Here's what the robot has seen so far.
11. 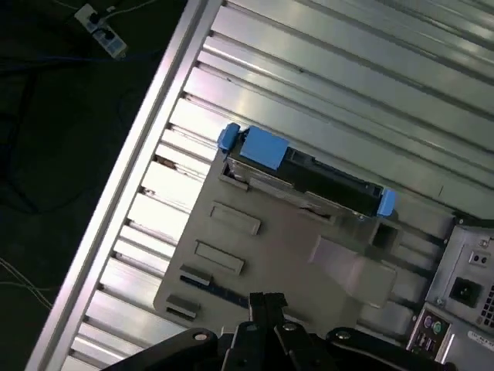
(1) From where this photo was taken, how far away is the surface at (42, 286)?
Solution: 1188 mm
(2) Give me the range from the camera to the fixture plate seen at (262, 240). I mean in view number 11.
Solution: 340 mm
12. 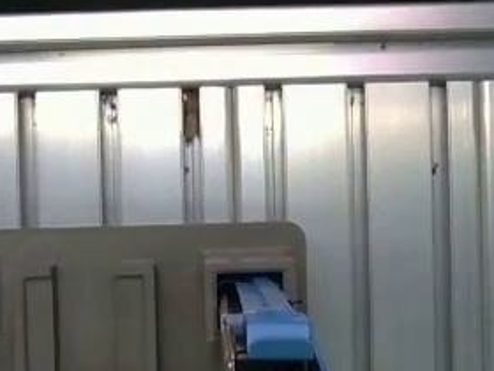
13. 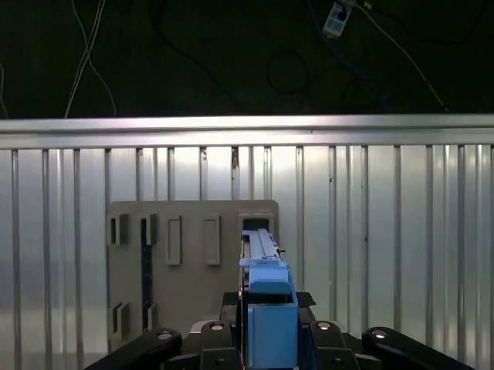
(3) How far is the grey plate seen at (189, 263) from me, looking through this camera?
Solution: 371 mm
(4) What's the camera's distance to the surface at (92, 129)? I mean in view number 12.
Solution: 338 mm
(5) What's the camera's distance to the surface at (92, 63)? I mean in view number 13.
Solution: 1245 mm
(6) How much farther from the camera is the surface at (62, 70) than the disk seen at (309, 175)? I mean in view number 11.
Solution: 998 mm
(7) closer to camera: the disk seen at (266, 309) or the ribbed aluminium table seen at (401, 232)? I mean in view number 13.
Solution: The disk
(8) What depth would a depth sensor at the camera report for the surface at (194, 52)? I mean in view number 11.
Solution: 356 mm
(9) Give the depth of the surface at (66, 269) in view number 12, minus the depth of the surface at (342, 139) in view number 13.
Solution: -50 mm
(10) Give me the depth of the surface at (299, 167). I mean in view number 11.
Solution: 196 mm
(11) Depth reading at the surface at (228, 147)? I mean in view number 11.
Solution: 190 mm
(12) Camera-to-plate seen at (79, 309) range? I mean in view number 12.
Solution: 326 mm
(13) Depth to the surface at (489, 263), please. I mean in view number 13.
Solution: 373 mm
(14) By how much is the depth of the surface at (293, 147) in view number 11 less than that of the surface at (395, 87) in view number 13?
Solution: 858 mm
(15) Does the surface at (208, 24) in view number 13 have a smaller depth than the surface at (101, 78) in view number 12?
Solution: Nope
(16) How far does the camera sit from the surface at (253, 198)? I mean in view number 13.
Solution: 379 mm
